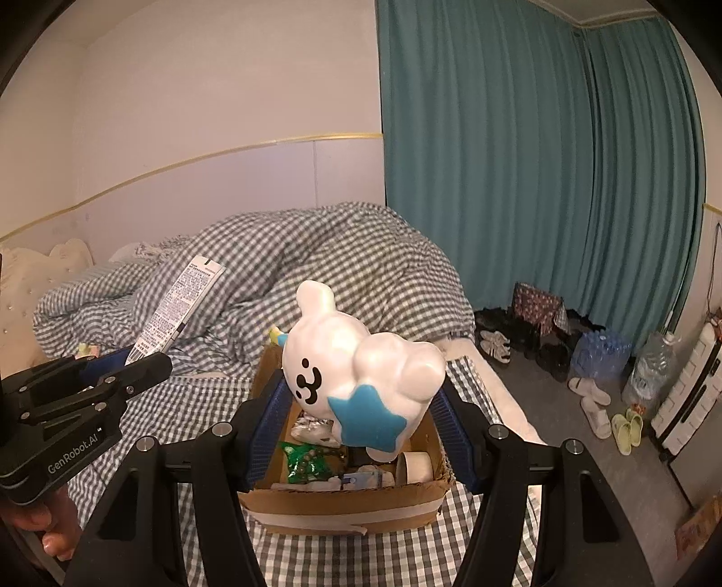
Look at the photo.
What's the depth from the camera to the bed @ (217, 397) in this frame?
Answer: 0.517 metres from the camera.
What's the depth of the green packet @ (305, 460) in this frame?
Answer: 0.359 metres from the camera.
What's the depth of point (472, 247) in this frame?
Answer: 1.537 metres from the camera.
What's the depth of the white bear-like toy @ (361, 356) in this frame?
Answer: 0.086 metres from the camera.
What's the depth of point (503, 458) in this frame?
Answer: 0.061 metres from the camera.
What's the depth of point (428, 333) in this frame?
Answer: 0.552 metres from the camera.
